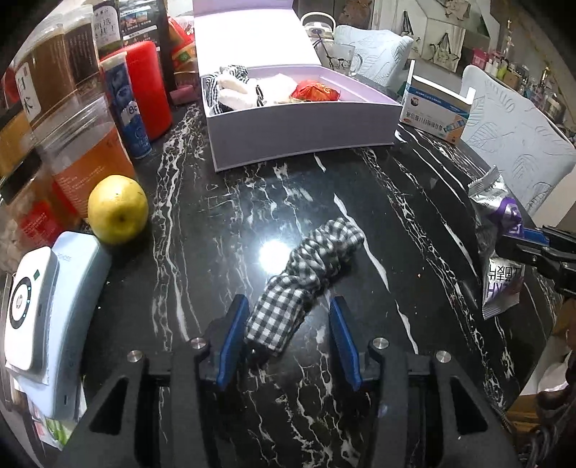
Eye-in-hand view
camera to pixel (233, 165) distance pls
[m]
0.201 meters
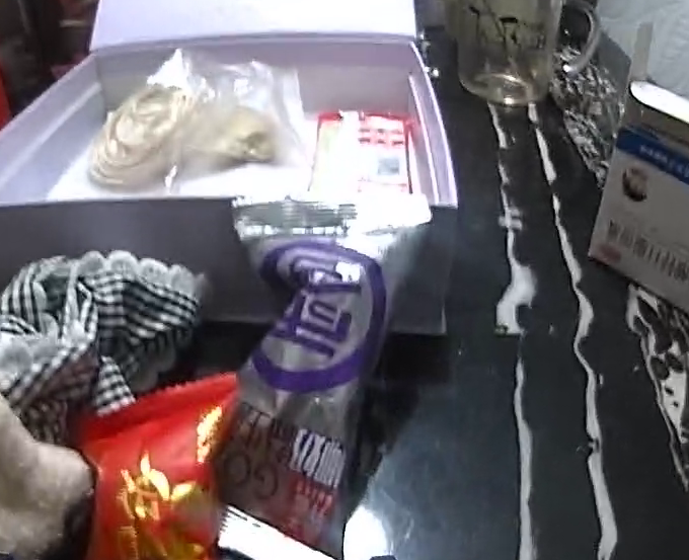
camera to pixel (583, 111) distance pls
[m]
0.476 meters
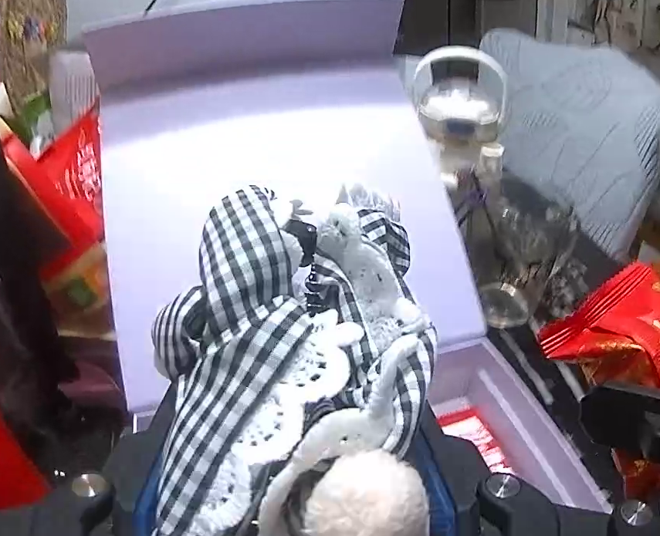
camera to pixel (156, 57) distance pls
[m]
0.286 meters
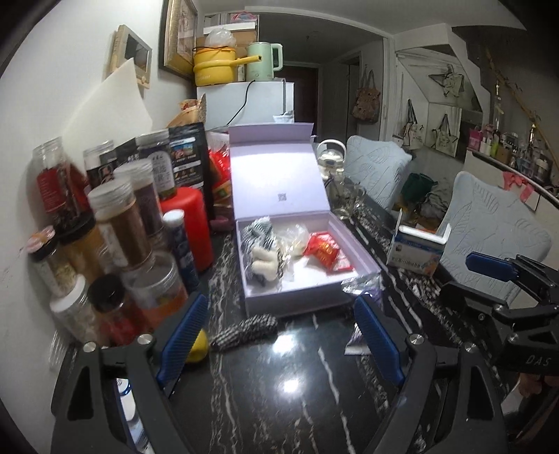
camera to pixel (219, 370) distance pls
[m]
0.239 meters
